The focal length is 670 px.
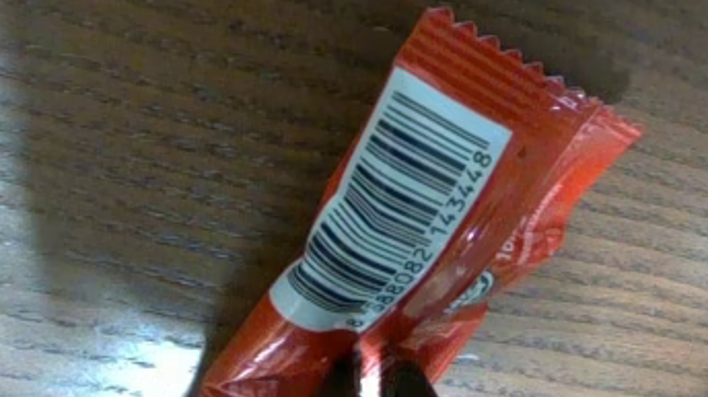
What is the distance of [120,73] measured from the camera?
3.01 inches

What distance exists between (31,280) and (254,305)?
2.8cm

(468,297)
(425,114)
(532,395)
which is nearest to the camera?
(425,114)

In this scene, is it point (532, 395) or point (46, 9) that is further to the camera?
point (532, 395)

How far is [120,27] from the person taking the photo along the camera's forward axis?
2.93 inches

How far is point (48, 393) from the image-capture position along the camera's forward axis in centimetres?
9.4

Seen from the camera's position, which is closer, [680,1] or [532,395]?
[680,1]

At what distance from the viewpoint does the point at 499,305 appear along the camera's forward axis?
9.7cm

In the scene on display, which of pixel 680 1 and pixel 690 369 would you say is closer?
pixel 680 1

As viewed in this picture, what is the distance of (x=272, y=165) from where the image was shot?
84 mm

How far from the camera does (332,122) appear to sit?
0.082m

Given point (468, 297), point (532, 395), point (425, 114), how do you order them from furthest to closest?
1. point (532, 395)
2. point (468, 297)
3. point (425, 114)

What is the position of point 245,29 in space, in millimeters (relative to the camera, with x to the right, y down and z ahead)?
(-12, -19, 76)

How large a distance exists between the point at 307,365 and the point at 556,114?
0.139 ft

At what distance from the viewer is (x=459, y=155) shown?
0.066 m

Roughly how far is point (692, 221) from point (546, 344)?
0.028 m

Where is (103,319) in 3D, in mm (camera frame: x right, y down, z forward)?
(-33, 16, 90)

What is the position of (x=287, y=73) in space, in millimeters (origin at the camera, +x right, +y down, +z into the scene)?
(-8, -15, 79)

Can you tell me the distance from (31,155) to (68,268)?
1.6 cm

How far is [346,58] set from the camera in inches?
3.10

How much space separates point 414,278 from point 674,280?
0.046 meters

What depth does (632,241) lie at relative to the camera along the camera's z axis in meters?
0.095

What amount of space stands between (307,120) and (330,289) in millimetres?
21
